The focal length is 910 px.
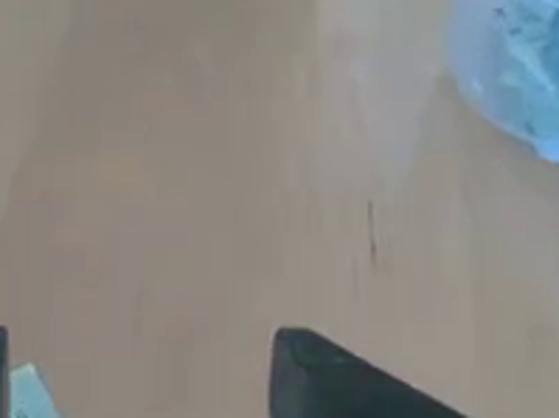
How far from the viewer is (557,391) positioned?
0.842ft

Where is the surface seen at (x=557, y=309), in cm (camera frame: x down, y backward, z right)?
(2.8, -27.5, 7.3)

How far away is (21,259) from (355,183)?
0.108 m

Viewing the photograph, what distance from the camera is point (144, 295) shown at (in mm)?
266

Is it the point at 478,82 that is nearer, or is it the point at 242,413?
the point at 242,413

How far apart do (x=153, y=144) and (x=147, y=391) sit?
0.096 m

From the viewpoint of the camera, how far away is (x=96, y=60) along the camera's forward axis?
13.28 inches

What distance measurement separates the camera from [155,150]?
30.8 centimetres

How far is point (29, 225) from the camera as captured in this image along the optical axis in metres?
0.281

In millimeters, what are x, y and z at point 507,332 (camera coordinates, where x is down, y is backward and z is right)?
(34, -268, 59)

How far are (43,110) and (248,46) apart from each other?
81mm

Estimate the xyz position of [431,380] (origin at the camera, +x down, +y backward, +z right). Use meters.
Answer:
(0.045, -0.255, 0.038)

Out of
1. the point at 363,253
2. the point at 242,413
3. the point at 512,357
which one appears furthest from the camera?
the point at 363,253

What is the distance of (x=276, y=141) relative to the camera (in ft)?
1.028

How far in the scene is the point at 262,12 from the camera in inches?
14.25

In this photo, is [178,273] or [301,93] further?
[301,93]

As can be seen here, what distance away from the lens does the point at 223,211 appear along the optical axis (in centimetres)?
29.1

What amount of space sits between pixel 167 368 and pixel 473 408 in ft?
0.258

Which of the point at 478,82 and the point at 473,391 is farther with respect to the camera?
the point at 478,82

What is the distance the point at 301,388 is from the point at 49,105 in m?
0.243

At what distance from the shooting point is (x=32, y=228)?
0.918ft

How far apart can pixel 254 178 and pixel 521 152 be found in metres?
0.084

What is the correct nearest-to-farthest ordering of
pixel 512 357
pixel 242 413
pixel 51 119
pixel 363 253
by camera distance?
pixel 242 413
pixel 512 357
pixel 363 253
pixel 51 119
